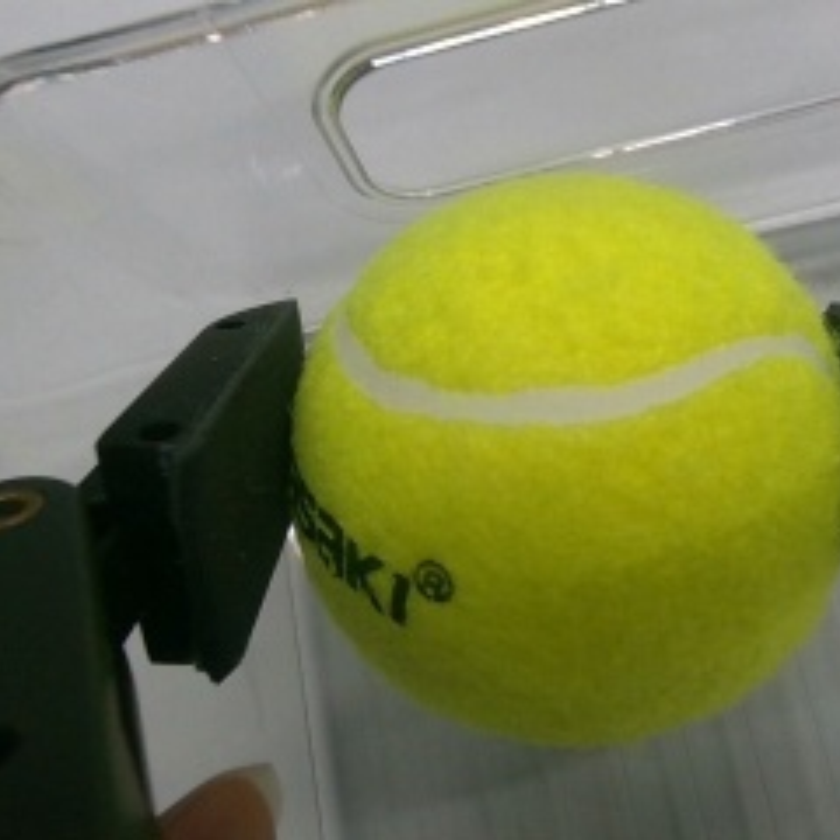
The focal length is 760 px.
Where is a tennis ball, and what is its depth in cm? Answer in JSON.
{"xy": [579, 446], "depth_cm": 7.5}
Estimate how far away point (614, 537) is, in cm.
7.4
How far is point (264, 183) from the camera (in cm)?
15.9
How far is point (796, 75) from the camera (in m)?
0.149
